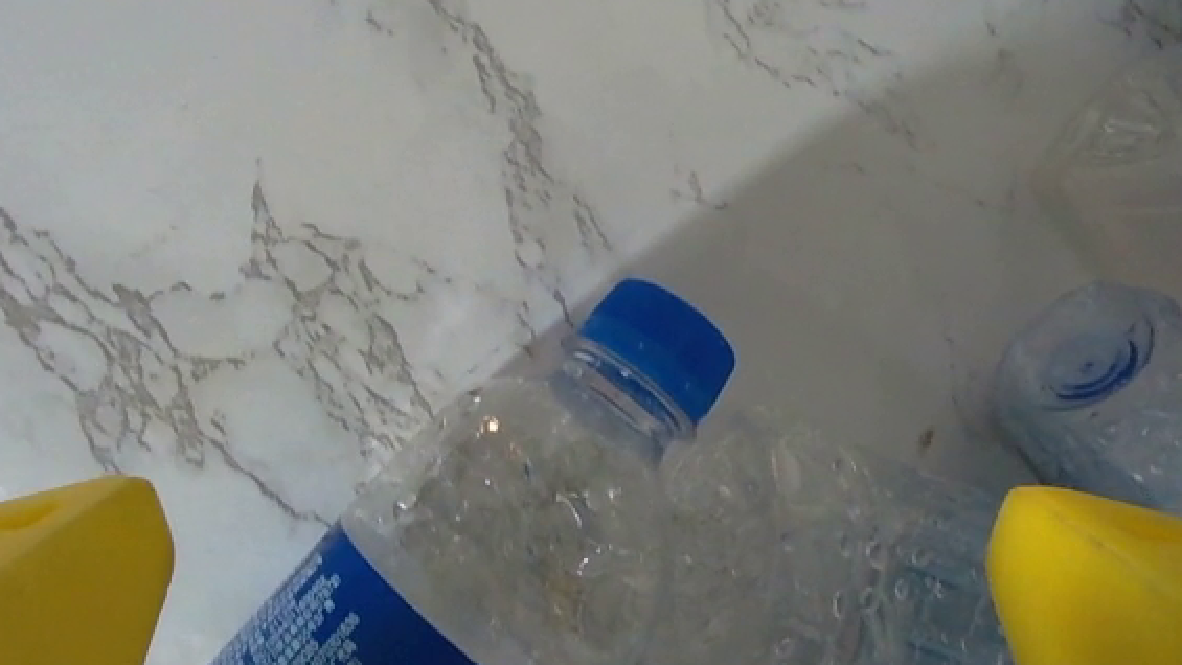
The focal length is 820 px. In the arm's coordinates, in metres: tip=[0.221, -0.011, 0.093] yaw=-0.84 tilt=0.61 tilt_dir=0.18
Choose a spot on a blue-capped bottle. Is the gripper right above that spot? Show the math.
Blue-capped bottle: at (513, 546)
Where the gripper would land: (482, 438)
Error right in the image ~ 0.003 m
Error up in the image ~ -0.016 m
Image right, in the arm's axes = (cos(yaw), sin(yaw)) = (cos(-0.84), sin(-0.84)) = (0.667, -0.745)
Image up, in the arm's axes = (-sin(yaw), cos(yaw)) = (0.745, 0.667)
Move = error right * image right + error up * image up = 0.003 * (0.667, -0.745) + (-0.016) * (0.745, 0.667) = (-0.010, -0.013) m
Goal = tip + move = (0.221, -0.011) + (-0.010, -0.013) = (0.211, -0.024) m
Distance to move = sqrt((-0.010)**2 + (-0.013)**2) = 0.016 m
Lined up (within 0.02 m)? 0.016 < 0.02, so yes
